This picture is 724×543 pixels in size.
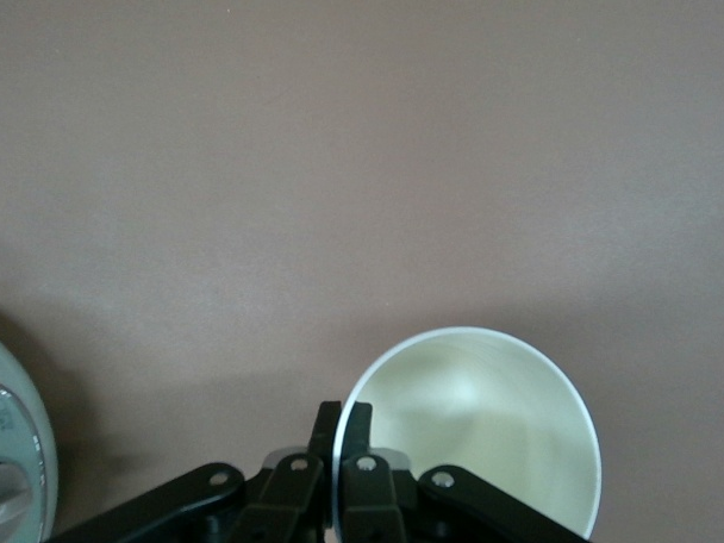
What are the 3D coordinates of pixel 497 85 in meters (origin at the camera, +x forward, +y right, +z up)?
(0.336, 0.099, 0.137)

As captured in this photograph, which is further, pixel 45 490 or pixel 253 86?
pixel 253 86

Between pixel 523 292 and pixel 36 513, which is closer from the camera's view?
pixel 36 513

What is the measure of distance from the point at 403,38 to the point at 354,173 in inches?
4.26

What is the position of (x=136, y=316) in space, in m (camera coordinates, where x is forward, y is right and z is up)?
(0.315, -0.153, -0.030)

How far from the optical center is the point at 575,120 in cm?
33.5

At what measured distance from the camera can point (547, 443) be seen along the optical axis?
160 mm

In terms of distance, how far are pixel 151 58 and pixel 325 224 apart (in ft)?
0.566

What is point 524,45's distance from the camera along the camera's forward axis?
1.113ft

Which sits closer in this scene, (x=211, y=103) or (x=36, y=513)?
(x=36, y=513)

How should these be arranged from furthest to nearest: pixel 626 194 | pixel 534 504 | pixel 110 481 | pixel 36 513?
pixel 626 194 → pixel 110 481 → pixel 36 513 → pixel 534 504

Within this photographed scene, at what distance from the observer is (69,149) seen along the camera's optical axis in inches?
12.74

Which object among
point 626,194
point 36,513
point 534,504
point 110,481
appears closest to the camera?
point 534,504

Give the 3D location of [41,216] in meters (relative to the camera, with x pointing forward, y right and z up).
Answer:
(0.319, -0.220, 0.038)

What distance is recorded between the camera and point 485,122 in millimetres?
333

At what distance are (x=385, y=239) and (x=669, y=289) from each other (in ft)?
0.686

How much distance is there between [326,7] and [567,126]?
0.647 ft

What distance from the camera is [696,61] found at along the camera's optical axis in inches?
13.45

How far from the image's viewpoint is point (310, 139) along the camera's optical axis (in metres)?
0.329

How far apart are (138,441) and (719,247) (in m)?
0.432

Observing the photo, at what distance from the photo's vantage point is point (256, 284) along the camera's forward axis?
0.319 metres

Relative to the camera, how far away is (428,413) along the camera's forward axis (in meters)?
0.202

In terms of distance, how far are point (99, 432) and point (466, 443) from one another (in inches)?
9.75
